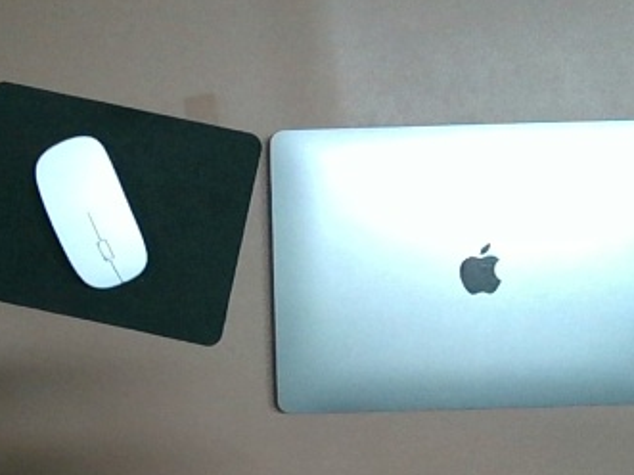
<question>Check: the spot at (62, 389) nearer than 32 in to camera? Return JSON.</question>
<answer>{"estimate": true}</answer>
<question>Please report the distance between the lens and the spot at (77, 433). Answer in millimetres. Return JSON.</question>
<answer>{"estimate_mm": 544}</answer>
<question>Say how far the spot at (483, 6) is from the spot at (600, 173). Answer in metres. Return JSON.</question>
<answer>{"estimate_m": 0.149}</answer>
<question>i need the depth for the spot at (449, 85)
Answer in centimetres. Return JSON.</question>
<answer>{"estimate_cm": 56.8}</answer>
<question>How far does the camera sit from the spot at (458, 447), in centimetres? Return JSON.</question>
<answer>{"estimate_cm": 56.8}</answer>
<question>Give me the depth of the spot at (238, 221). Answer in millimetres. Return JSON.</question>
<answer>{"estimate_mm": 554}</answer>
